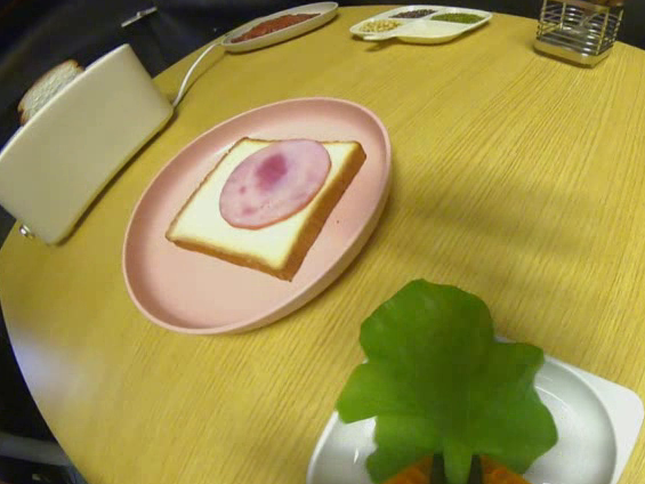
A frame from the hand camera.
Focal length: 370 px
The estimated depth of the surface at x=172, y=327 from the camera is 8.4 in.
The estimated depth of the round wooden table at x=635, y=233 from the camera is 6.8 in.
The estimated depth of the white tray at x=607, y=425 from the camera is 4.5 in.
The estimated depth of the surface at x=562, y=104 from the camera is 10.4 in.
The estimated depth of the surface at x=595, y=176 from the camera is 8.2 in.
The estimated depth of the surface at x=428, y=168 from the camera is 10.0 in.
